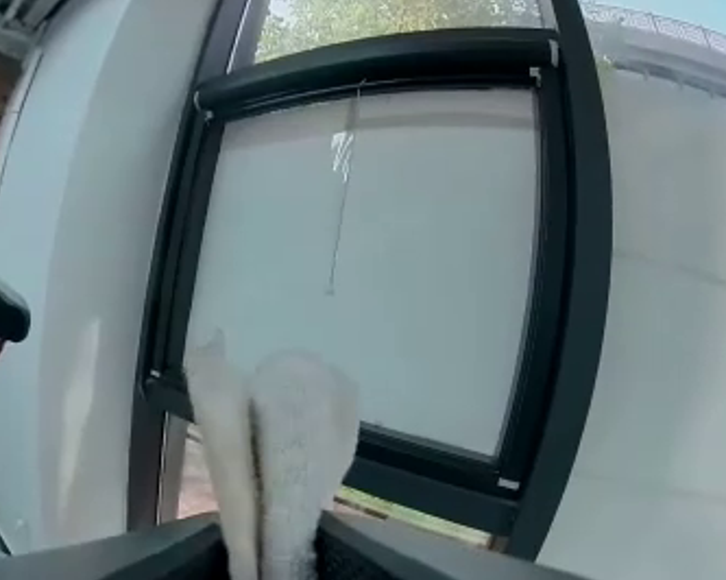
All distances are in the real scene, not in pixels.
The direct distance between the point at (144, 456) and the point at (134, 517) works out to 19 centimeters.
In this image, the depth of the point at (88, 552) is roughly 4 centimeters.
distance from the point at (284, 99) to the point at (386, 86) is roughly 22 centimeters
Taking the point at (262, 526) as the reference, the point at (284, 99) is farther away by 59 centimeters.
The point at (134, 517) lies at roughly 61 centimeters from the camera.
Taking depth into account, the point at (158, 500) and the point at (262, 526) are 95 centimeters apart.
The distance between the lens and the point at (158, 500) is 68 centimeters.
